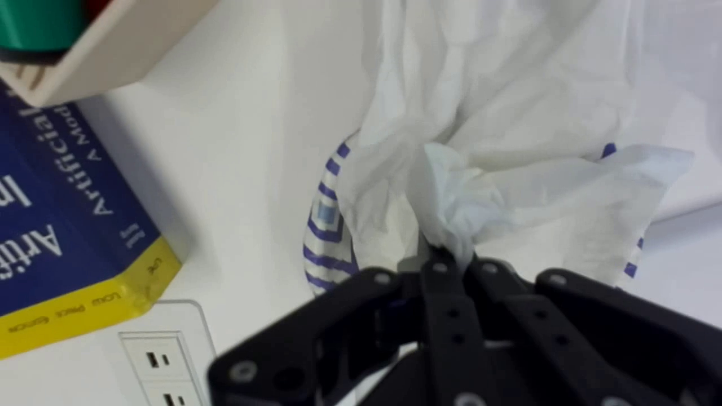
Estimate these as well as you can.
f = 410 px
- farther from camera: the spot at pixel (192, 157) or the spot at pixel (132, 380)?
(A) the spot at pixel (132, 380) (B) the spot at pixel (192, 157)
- (A)
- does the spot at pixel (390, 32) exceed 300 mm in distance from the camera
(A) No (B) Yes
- (A)
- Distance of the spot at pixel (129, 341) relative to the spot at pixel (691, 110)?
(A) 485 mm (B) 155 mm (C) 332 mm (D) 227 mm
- (C)
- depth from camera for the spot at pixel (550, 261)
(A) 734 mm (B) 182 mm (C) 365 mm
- (B)
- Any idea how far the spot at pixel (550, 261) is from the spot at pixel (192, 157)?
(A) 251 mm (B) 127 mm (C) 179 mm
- (C)
